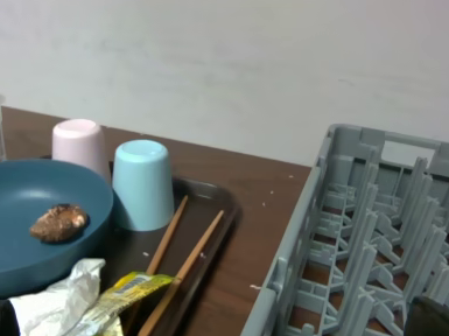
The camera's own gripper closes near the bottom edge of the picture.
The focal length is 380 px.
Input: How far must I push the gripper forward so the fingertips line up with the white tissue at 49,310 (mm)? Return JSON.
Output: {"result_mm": 135}
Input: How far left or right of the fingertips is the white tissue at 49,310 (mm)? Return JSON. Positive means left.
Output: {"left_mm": 116}
